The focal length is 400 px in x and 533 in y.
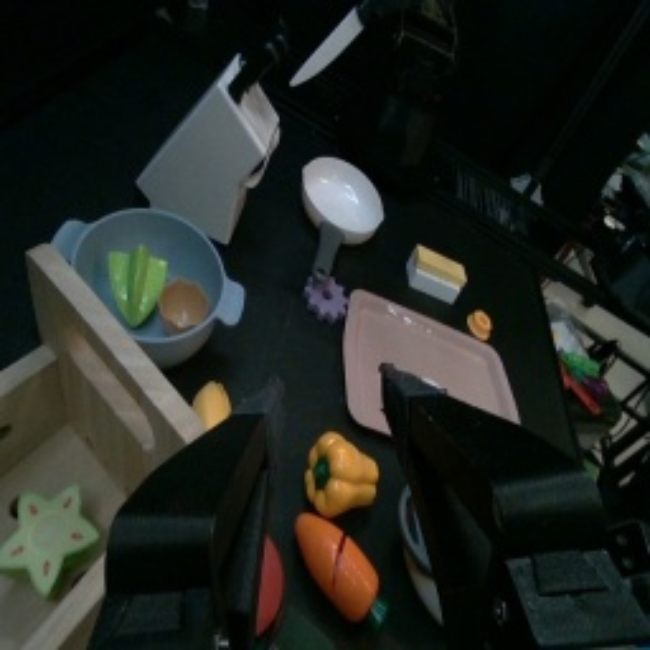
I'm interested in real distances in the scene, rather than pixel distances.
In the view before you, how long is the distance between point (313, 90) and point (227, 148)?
43.5 centimetres

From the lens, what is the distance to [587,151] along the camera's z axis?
2.784 feet

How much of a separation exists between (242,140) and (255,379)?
19.4 centimetres

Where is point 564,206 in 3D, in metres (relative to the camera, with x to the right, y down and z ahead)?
(0.554, -0.211, 0.916)

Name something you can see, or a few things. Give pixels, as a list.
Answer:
- white ladle (341, 199)

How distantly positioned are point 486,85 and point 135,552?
95.4cm

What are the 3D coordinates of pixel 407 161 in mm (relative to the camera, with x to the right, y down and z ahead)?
(135, -208, 660)

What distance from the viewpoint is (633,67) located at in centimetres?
76.2

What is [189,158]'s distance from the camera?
44.8 cm

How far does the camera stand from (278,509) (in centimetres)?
36.1

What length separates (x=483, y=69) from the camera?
820mm

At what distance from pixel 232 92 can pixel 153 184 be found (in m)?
0.134

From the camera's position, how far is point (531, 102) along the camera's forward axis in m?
0.846

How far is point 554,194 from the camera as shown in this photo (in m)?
0.915

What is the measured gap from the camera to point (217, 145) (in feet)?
1.433
